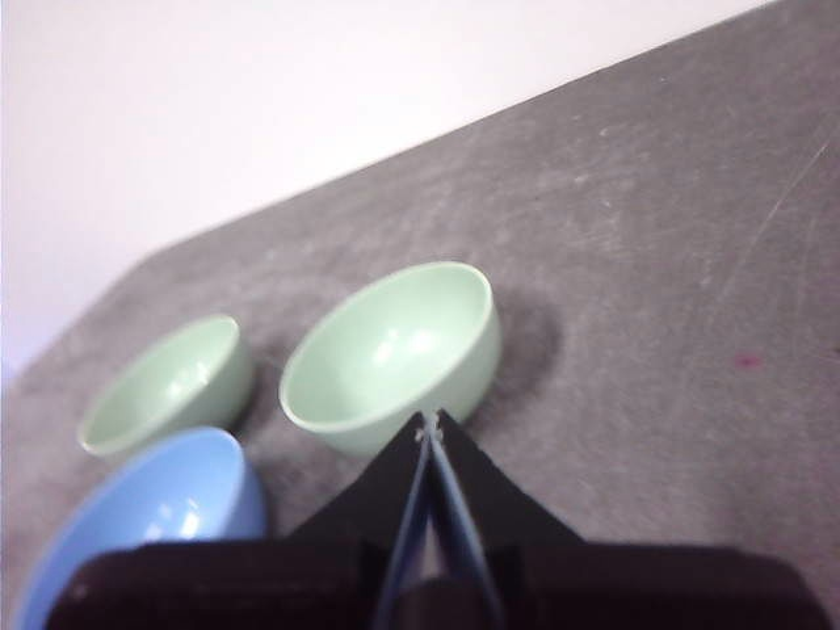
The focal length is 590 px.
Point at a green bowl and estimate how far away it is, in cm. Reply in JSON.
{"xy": [410, 344], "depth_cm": 40.1}
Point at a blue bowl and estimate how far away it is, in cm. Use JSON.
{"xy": [190, 488], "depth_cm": 36.7}
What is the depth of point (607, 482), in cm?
26.1
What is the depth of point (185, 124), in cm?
86.0
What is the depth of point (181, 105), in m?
0.844
